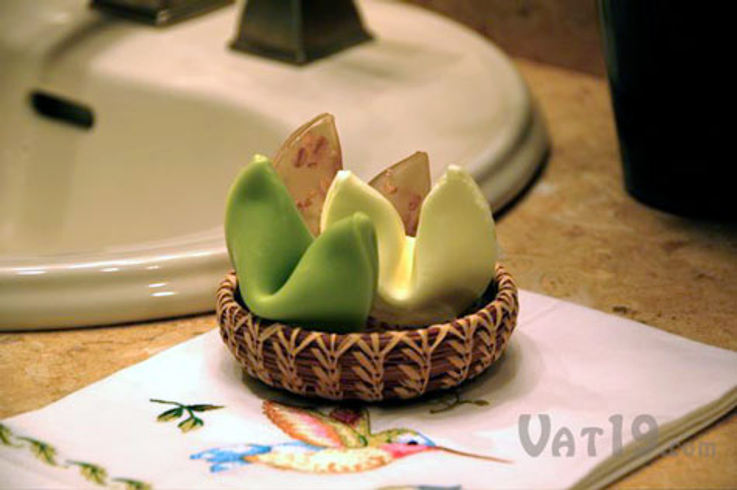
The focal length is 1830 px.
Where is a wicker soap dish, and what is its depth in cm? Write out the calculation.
Position in the image: (370, 349)
Edge pixels: (233, 352), (506, 343)
Apparent size = √((506 − 233)² + (352 − 343)²) = 273 px
Actual size ≈ 10.9 cm
Distance = focal length × actual size / apparent size = 1830 × 10.9 / 273 = 73.1 cm
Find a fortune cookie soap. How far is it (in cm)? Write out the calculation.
Position in the image: (427, 255)
Edge pixels: (332, 183), (484, 289)
Apparent size = √((484 − 332)² + (289 − 183)²) = 185 px
Actual size ≈ 7.5 cm
Distance = focal length × actual size / apparent size = 1830 × 7.5 / 185 = 74.2 cm
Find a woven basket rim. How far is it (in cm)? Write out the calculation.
Position in the image: (387, 329)
Edge pixels: (219, 307), (514, 301)
Apparent size = √((514 − 219)² + (307 − 301)²) = 295 px
Actual size ≈ 12.2 cm
Distance = focal length × actual size / apparent size = 1830 × 12.2 / 295 = 75.7 cm
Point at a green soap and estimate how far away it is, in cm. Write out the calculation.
Position in the image: (298, 256)
Edge pixels: (230, 193), (365, 320)
Apparent size = √((365 − 230)² + (320 − 193)²) = 185 px
Actual size ≈ 7.4 cm
Distance = focal length × actual size / apparent size = 1830 × 7.4 / 185 = 73.2 cm
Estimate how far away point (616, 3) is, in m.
0.938
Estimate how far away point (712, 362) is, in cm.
78.3
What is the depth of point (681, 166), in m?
0.956
